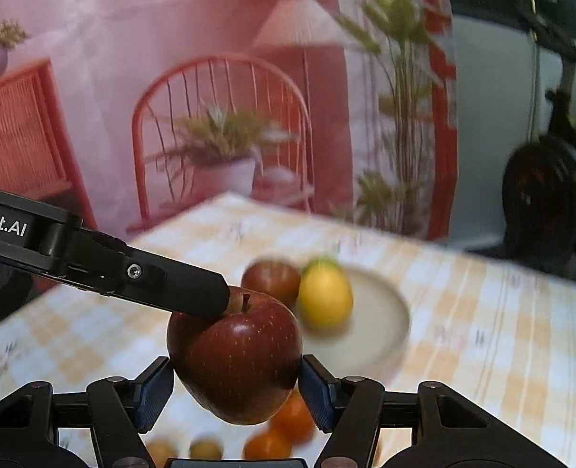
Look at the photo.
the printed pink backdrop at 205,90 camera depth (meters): 0.706
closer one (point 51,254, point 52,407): point 52,407
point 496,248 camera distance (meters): 1.338
